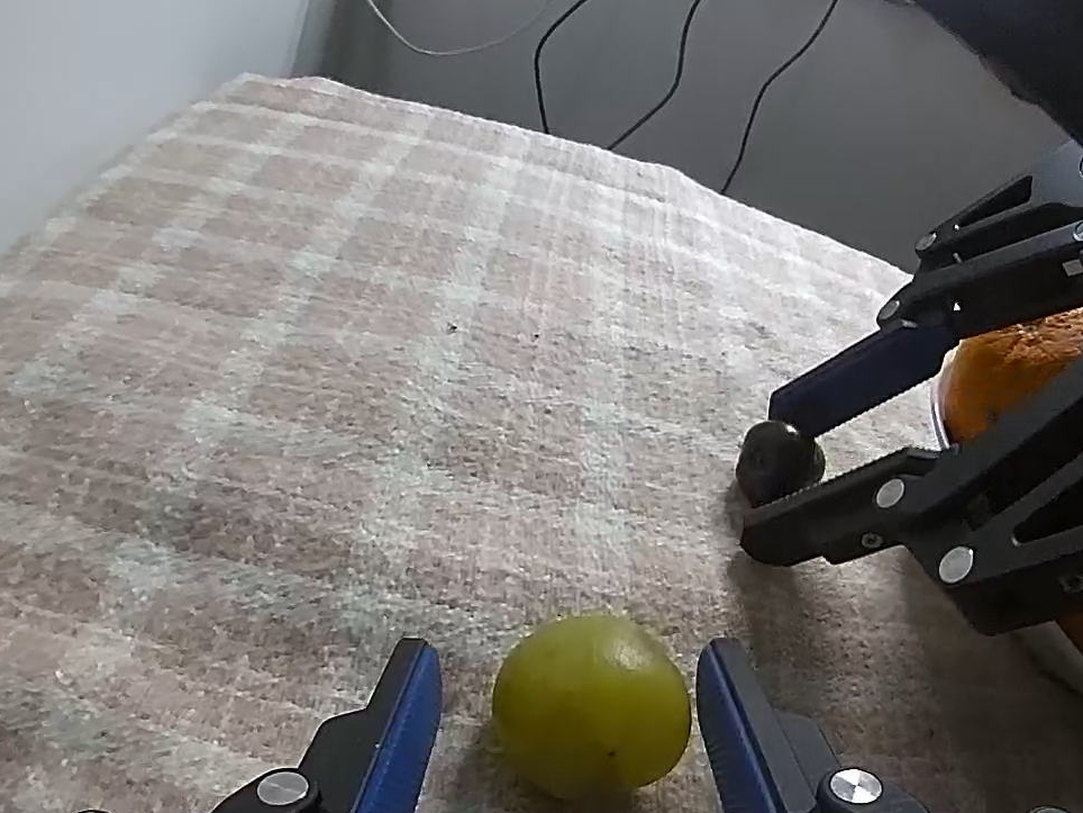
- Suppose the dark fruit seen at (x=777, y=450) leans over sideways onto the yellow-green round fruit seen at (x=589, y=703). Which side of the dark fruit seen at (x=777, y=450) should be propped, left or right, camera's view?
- Left
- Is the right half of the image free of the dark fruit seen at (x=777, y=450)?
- No
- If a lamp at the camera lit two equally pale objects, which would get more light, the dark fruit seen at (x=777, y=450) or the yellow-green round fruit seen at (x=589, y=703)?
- The yellow-green round fruit
